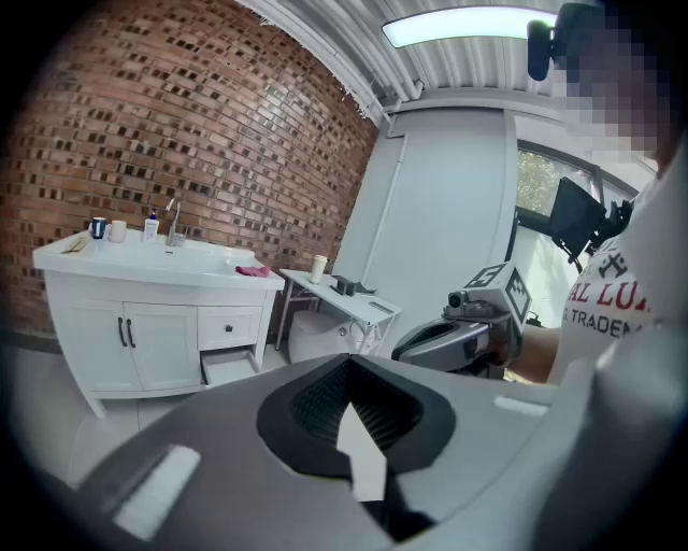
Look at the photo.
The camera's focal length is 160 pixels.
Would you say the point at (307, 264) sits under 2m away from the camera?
Yes.
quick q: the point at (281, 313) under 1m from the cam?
No.
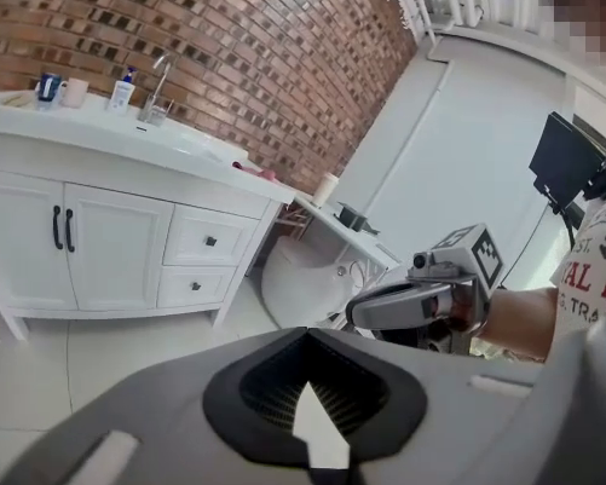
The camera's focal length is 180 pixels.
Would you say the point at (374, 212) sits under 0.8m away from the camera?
No.
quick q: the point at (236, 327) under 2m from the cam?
Yes.
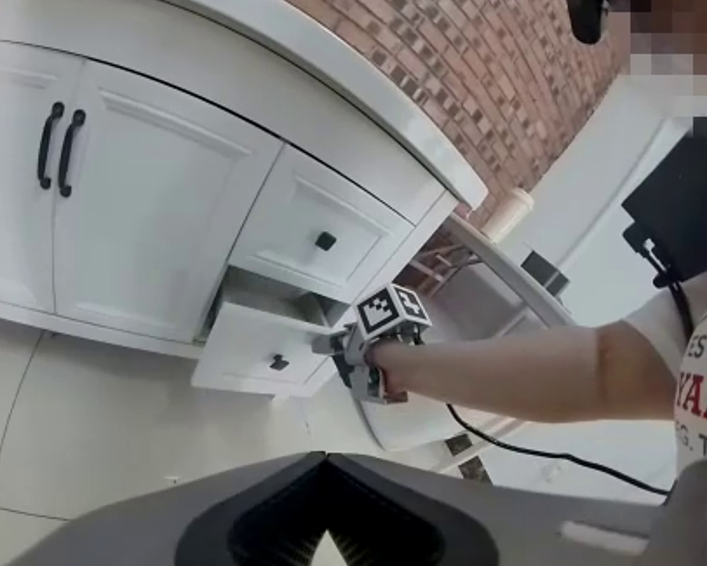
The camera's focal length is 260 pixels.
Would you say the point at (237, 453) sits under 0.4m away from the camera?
No.
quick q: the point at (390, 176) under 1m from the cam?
Yes.
